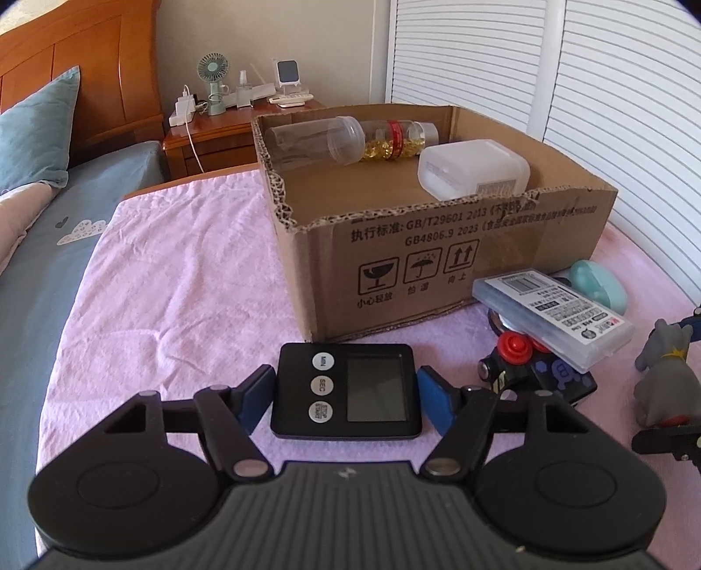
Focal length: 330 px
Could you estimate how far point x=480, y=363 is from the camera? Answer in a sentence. The range from the camera to point x=480, y=363 is 152 millimetres.
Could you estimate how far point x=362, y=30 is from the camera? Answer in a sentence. The range from the camera to point x=362, y=30 is 943 millimetres.
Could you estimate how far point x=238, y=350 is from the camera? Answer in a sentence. The range from the camera to point x=238, y=350 is 174 millimetres.
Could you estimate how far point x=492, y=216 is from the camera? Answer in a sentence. The range from the camera to point x=492, y=216 is 151 millimetres.
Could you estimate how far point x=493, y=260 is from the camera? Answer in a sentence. The range from the camera to point x=493, y=260 is 175 millimetres.
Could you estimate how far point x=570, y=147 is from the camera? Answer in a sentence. The range from the camera to point x=570, y=147 is 476 millimetres.
